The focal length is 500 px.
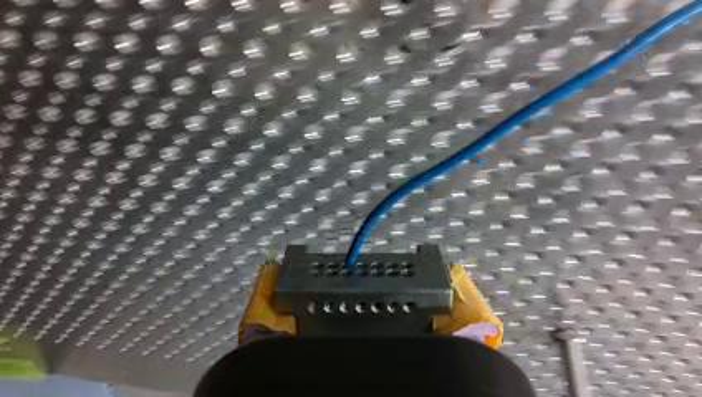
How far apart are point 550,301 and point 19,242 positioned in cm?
34.7

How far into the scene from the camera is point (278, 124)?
0.782 feet

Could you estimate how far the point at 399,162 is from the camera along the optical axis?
0.240 meters

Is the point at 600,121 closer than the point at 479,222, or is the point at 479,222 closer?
the point at 600,121

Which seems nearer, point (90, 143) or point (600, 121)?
point (600, 121)

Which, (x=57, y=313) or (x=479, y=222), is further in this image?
(x=57, y=313)

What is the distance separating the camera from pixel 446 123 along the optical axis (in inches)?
8.70

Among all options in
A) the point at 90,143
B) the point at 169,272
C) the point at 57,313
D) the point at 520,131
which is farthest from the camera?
the point at 57,313

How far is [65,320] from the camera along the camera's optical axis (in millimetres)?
404

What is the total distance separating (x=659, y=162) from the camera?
216mm

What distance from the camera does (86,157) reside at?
0.900ft

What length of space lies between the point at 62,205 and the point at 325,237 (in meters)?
0.165

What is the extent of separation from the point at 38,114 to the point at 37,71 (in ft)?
0.090

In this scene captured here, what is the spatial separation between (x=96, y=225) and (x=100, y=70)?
0.117 meters

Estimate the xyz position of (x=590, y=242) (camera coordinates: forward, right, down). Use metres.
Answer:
(0.253, 0.120, 0.015)

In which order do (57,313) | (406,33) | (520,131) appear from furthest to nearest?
(57,313) → (520,131) → (406,33)

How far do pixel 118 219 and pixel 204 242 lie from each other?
0.175ft

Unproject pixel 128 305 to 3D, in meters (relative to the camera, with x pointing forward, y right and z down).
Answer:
(0.371, -0.167, 0.069)

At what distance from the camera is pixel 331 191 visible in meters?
0.260

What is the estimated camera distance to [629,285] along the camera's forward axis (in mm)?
267

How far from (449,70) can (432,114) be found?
0.022 m

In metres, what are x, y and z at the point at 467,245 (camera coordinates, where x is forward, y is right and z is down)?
(0.269, 0.062, 0.018)

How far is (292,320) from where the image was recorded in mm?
116
